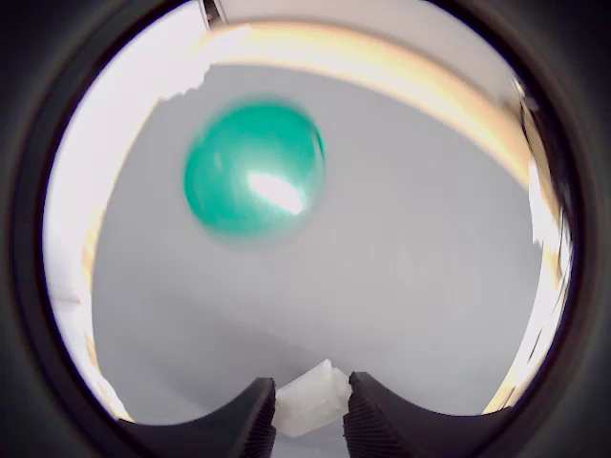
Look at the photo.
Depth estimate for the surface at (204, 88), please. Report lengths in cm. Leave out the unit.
16.6
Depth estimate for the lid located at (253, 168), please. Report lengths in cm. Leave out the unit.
14.7
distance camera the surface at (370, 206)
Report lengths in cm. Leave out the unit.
14.7
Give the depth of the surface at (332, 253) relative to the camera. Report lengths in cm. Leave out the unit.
14.4
